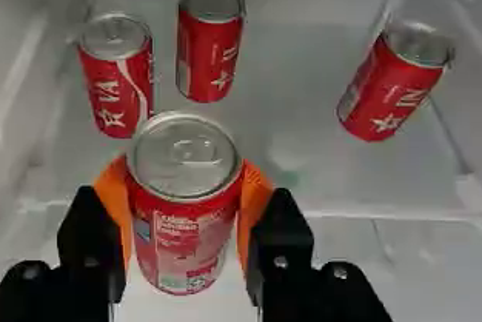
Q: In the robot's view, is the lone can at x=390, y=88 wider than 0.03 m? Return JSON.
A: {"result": true}
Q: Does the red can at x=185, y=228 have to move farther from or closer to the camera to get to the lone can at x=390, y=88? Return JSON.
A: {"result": "farther"}
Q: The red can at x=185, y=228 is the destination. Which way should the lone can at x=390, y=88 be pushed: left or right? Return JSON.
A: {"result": "left"}
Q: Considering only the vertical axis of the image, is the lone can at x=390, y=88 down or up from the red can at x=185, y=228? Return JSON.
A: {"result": "up"}
